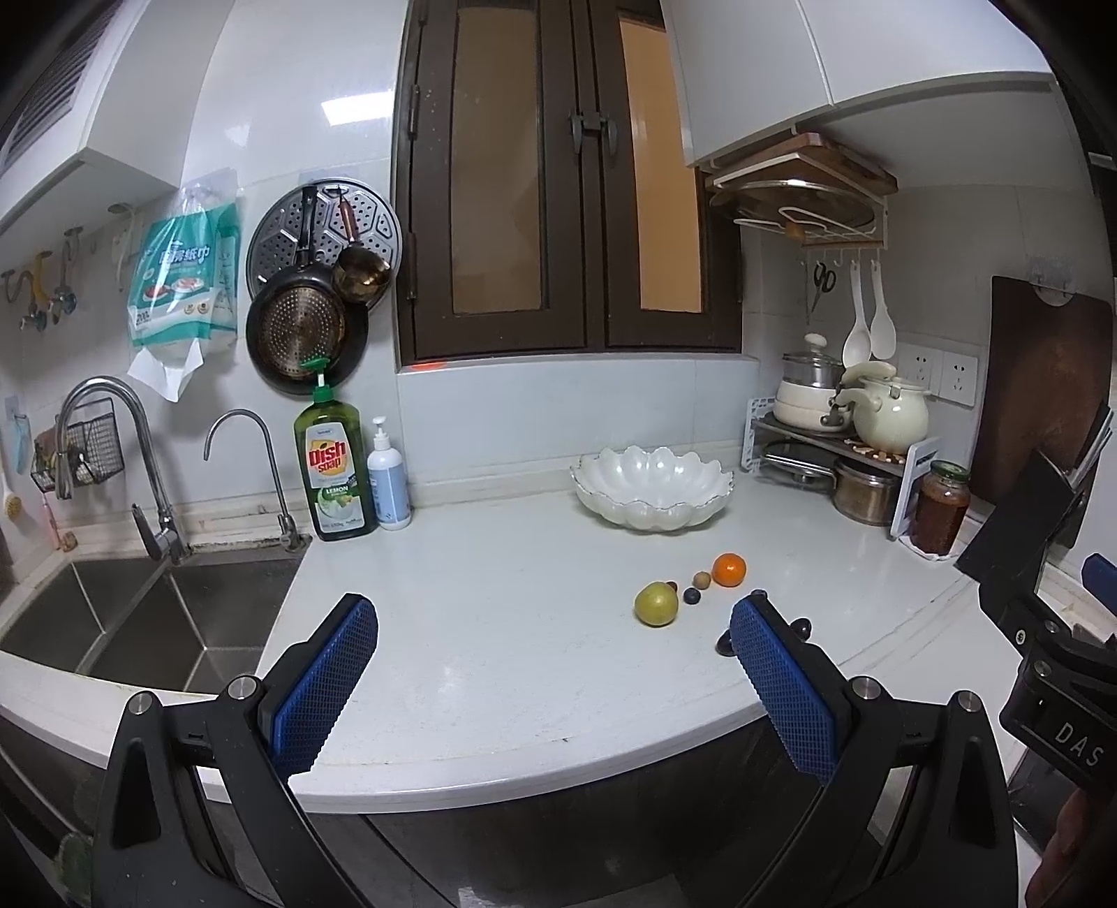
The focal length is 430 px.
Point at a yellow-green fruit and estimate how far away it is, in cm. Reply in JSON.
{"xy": [657, 603], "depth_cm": 43.8}
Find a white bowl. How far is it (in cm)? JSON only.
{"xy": [657, 489], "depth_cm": 80.2}
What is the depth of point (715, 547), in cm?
60.8
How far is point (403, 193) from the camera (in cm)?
64.9
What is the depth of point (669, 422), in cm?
87.4
